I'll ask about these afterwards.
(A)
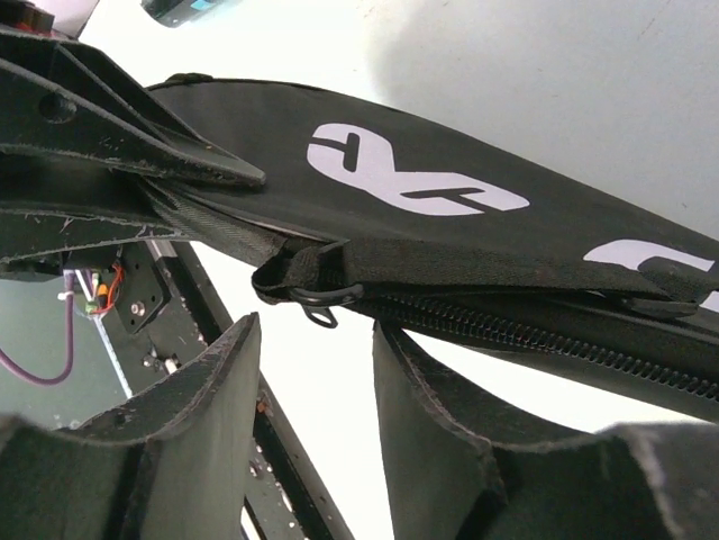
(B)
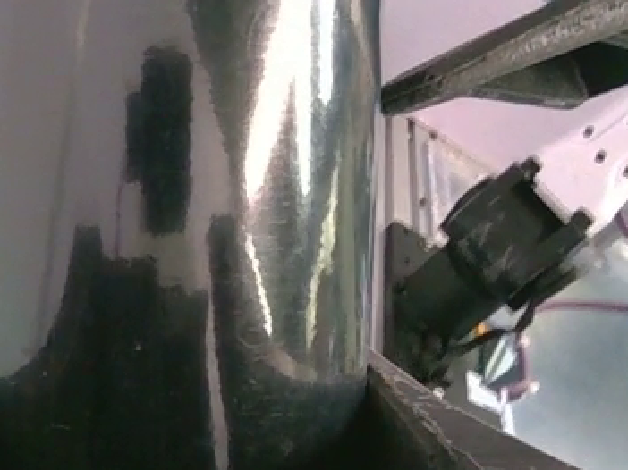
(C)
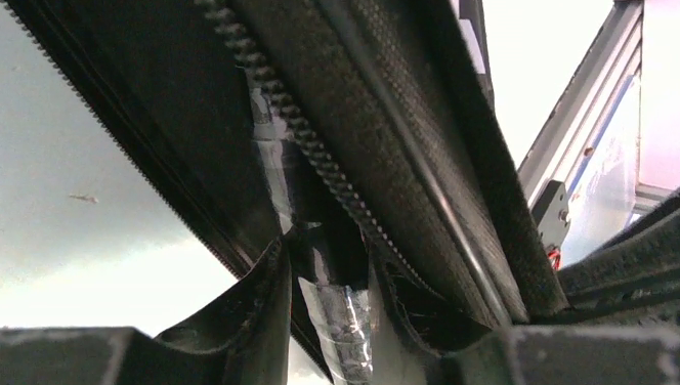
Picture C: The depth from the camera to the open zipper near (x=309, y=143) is 7.3 cm.
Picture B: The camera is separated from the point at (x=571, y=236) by 52.2 cm.
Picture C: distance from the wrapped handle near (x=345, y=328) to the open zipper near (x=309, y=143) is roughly 8.6 cm
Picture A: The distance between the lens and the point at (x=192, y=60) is 44.8 cm.
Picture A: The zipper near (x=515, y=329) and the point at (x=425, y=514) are 6.9 cm apart.
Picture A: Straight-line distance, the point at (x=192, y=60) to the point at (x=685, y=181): 40.7 cm.
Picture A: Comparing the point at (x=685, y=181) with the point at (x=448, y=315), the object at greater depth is the point at (x=685, y=181).
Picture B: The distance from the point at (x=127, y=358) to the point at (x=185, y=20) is 3.9 cm.
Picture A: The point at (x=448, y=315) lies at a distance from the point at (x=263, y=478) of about 33.1 cm.
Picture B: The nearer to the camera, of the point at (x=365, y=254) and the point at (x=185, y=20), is the point at (x=185, y=20).
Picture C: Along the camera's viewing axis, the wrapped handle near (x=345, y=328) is 14.1 cm out.
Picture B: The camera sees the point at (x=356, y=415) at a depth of 10.9 cm.
